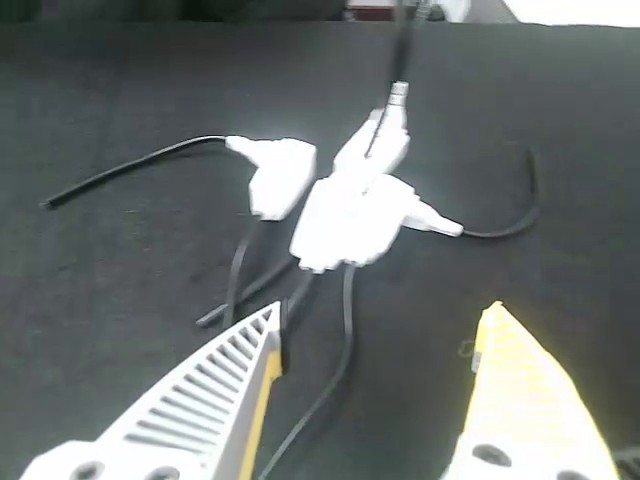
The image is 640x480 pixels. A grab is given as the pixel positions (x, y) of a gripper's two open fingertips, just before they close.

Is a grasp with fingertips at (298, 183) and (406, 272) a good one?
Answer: No

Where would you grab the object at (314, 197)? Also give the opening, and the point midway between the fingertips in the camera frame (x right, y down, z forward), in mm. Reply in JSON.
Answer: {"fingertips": [[298, 208], [408, 245]], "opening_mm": 71, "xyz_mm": [26, -5, 277]}

